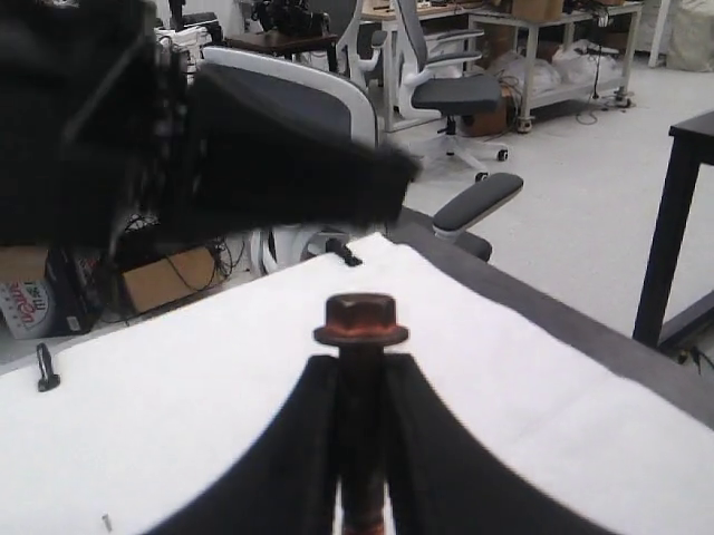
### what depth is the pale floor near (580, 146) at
about 311.8 centimetres

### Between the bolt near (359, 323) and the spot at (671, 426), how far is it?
about 50.5 centimetres

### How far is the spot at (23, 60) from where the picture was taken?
about 13.6 centimetres

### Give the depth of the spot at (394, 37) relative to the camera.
about 315.4 centimetres

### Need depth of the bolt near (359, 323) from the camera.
about 11.4 centimetres

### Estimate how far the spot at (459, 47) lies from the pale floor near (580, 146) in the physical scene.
about 88.9 centimetres

